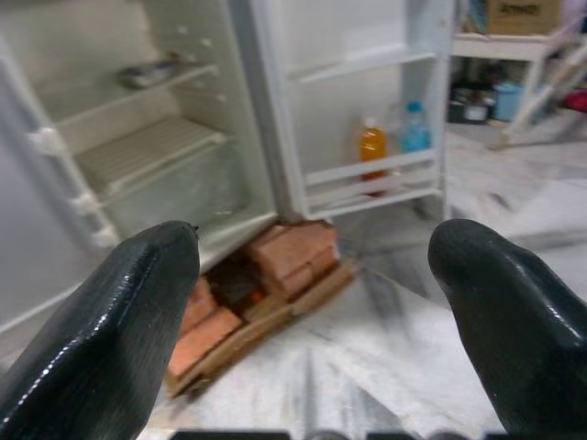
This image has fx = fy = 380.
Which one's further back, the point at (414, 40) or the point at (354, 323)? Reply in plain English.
That's the point at (354, 323).
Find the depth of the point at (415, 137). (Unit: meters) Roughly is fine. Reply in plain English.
Approximately 0.90m.
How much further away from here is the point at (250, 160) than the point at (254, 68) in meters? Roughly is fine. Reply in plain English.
By about 0.14m.
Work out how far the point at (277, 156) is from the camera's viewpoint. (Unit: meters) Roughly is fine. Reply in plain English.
Estimated at 0.89m.
